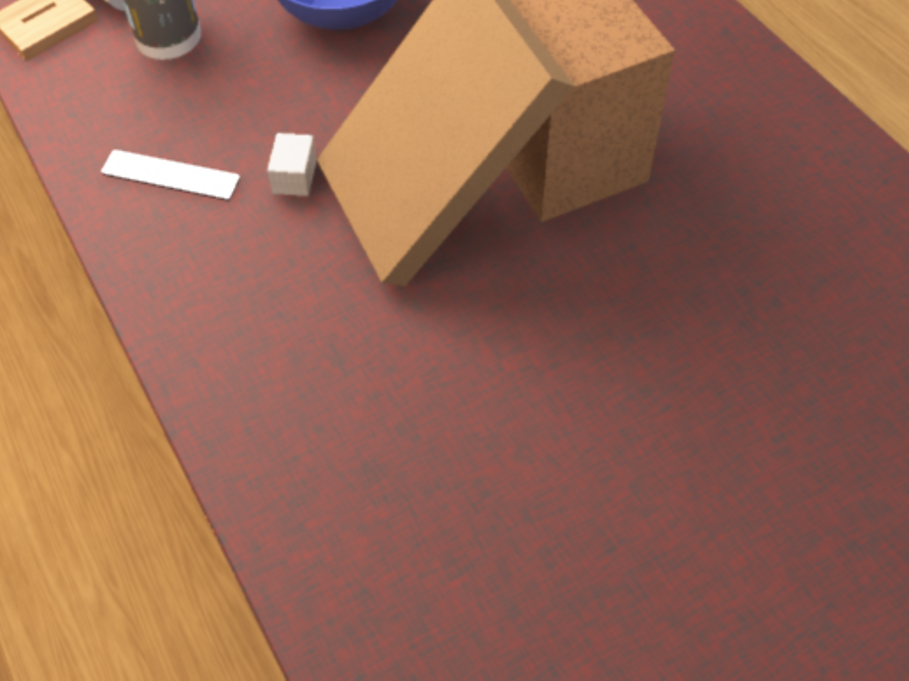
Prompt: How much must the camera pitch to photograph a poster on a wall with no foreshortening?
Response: 58 degrees.

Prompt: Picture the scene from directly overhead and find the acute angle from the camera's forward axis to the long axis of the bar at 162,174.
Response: 75 degrees.

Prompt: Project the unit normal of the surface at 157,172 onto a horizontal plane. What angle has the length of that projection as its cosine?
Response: 88 degrees.

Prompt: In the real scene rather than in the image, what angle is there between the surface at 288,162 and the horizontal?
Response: 2 degrees.

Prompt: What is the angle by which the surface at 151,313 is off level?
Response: 0 degrees.

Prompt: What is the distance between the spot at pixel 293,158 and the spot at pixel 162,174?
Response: 12.7 centimeters.

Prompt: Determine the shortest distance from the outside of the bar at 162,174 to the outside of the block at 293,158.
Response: 3.3 centimeters.

